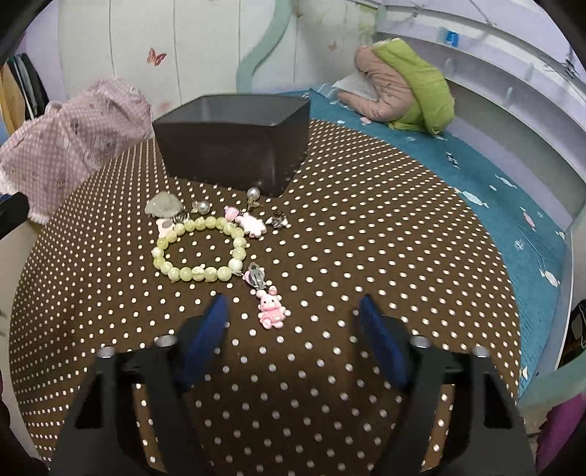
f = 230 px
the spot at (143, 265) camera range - 15 centimetres.
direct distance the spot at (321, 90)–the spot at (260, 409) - 176 centimetres.
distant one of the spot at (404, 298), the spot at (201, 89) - The spot at (201, 89).
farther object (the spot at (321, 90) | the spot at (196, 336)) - The spot at (321, 90).
